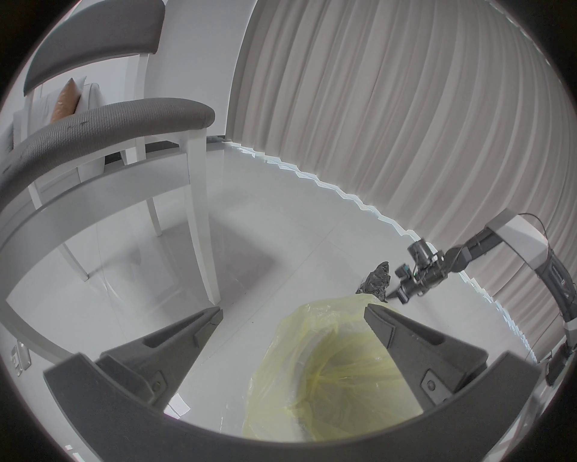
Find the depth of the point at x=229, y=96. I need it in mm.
~1416 millimeters

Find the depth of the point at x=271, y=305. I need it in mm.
~440 millimeters

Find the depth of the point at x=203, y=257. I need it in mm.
~264 millimeters

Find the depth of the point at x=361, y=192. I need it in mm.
~1212 millimeters

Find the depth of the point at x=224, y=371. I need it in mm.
~272 millimeters

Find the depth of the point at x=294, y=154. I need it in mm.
~1400 millimeters

